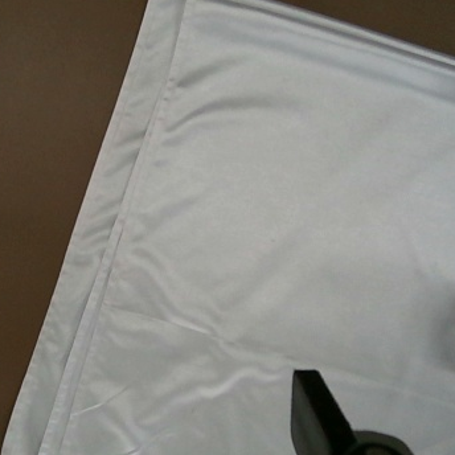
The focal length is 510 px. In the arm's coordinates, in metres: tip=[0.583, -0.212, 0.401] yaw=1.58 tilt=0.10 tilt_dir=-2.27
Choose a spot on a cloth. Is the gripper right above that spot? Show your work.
Cloth: pixel (319, 189)
Spot straight below the gripper: (193, 245)
Error right in the image ≈ 0.138 m
Error up in the image ≈ 0.059 m
Image right, in the arm's axes = (cos(yaw), sin(yaw)) = (cos(1.58), sin(1.58)) = (-0.009, 1.000)
Image up, in the arm's axes = (-sin(yaw), cos(yaw)) = (-1.000, -0.009)
Move = error right * image right + error up * image up = 0.138 * (-0.009, 1.000) + 0.059 * (-1.000, -0.009) = (-0.060, 0.137) m
Target = tip + move = (0.583, -0.212) + (-0.060, 0.137) = (0.523, -0.075) m
Length of the move = sqrt((-0.060)^2 + 0.137^2) = 0.150 m
Lined up (within 0.02 m)? 0.150 >= 0.02, so no
